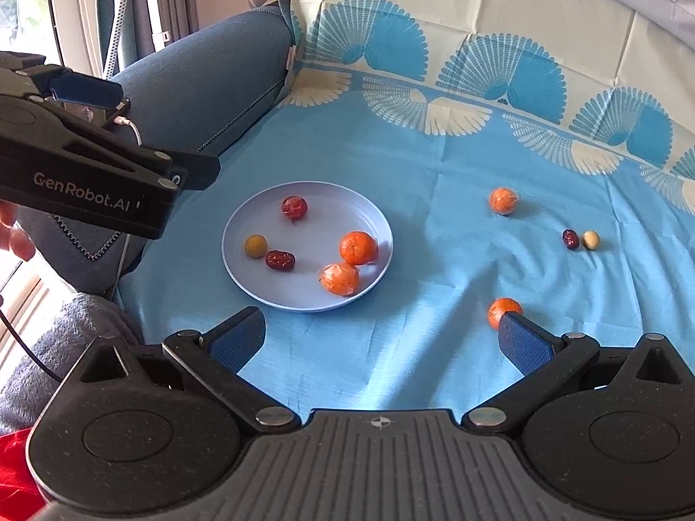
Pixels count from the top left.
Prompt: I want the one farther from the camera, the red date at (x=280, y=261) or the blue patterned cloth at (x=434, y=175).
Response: the blue patterned cloth

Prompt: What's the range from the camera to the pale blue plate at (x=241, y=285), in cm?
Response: about 34 centimetres

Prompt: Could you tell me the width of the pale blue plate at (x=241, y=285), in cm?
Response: about 19 centimetres

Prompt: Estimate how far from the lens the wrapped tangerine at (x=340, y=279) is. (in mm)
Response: about 356 millimetres

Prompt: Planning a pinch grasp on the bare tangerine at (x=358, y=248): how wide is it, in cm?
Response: about 4 centimetres

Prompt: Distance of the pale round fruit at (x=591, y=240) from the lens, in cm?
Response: about 45 centimetres

